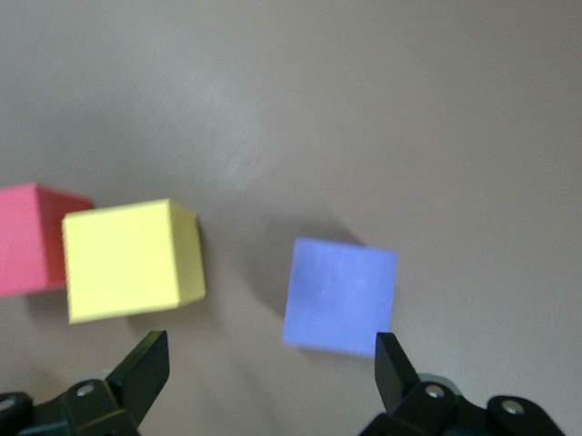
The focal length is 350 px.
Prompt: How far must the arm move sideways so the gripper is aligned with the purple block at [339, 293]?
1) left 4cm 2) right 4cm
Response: 2

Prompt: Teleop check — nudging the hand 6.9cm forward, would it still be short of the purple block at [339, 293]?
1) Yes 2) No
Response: 2

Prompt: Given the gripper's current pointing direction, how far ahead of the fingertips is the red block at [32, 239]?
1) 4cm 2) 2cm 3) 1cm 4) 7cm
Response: 1

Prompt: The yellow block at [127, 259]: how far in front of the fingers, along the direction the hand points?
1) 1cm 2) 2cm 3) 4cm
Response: 3

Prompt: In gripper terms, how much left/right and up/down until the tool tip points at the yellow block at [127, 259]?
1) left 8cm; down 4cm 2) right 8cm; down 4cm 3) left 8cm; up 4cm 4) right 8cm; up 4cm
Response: 3

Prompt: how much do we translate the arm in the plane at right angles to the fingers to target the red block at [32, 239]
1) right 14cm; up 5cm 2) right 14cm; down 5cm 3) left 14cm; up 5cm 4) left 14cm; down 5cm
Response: 3

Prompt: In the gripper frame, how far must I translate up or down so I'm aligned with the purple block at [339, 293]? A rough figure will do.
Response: Up 2cm

